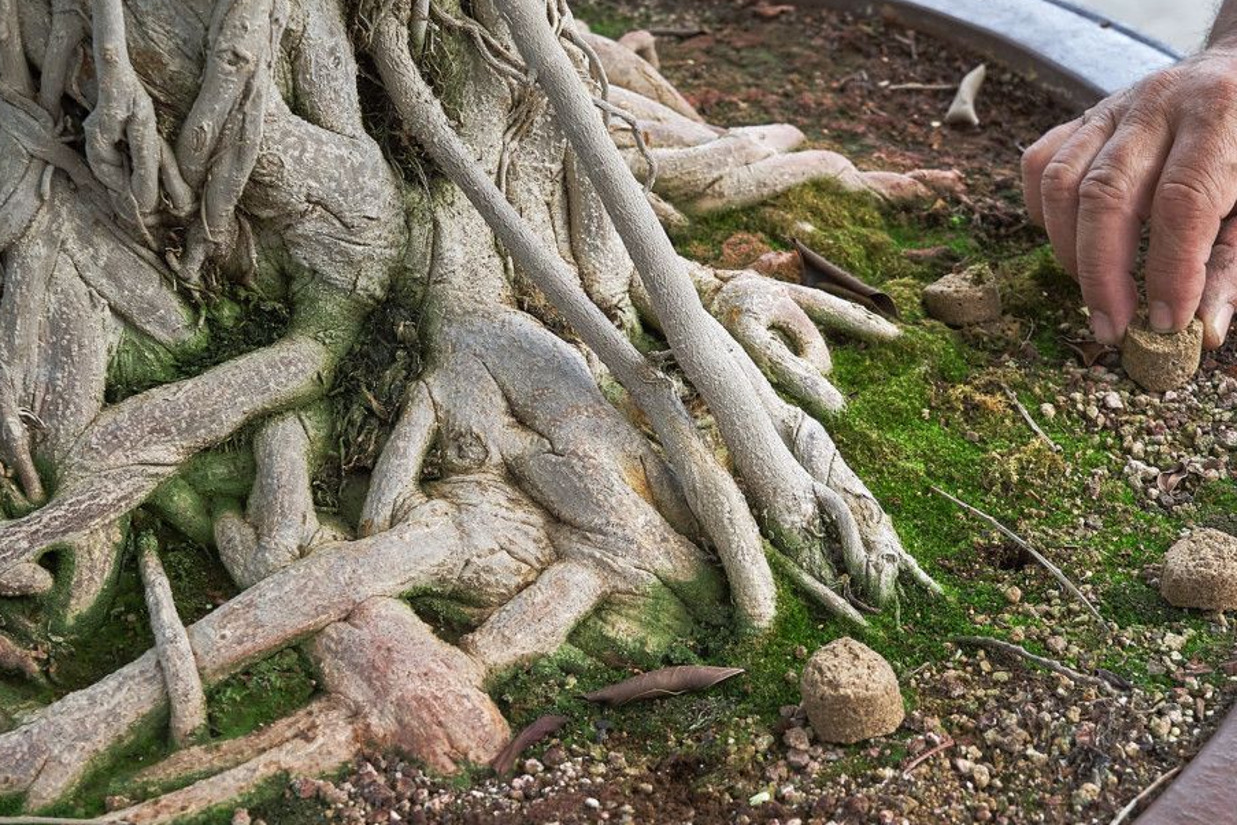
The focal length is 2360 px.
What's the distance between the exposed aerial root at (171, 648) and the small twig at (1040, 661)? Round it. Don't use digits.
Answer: twenty-nine centimetres
